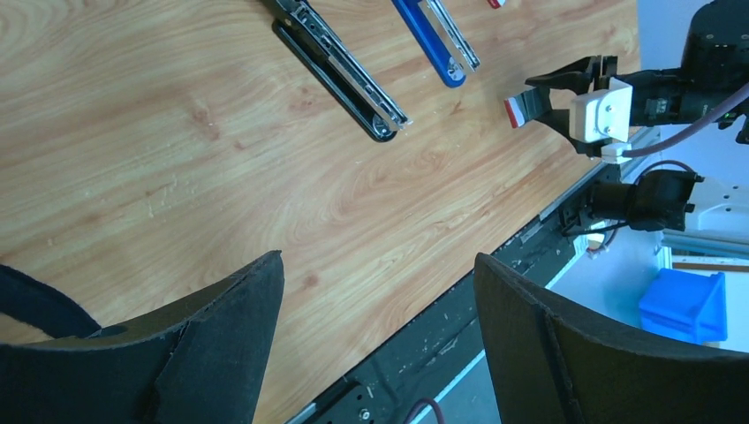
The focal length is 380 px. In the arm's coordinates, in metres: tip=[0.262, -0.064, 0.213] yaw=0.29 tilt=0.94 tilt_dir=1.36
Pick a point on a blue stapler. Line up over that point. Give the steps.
Blue stapler: at (448, 50)
Going straight down, the gripper lands at: (240, 213)
Offset right in the image ≈ 0.219 m
Offset up in the image ≈ 0.171 m
Image right, in the arm's axes = (cos(yaw), sin(yaw)) = (cos(0.29), sin(0.29)) = (0.958, 0.286)
Image up, in the arm's axes = (-sin(yaw), cos(yaw)) = (-0.286, 0.958)
Move = offset right × image right + offset up × image up = 0.219 × (0.958, 0.286) + 0.171 × (-0.286, 0.958) = (0.161, 0.226) m
Goal = tip + move = (0.262, -0.064) + (0.161, 0.226) = (0.423, 0.162) m
Length of the move = √(0.161² + 0.226²) = 0.277 m
Already lined up (within 0.02 m)? 0.277 ≥ 0.02, so no
